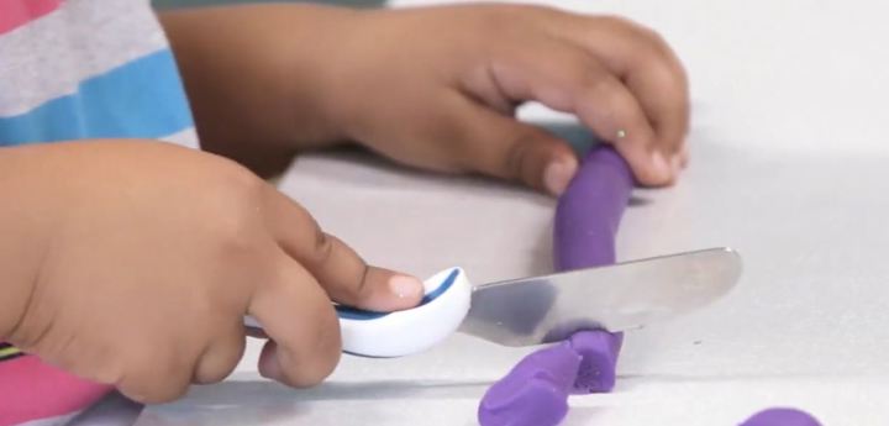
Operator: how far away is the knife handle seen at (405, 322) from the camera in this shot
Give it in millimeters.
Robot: 591
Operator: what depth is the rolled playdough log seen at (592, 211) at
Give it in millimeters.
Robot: 706
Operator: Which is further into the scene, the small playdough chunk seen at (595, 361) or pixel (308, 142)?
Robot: pixel (308, 142)
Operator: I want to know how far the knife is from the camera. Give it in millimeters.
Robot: 616
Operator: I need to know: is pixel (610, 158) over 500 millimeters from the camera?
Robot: yes
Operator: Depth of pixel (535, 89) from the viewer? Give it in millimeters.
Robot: 792
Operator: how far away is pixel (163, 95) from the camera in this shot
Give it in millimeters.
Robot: 782
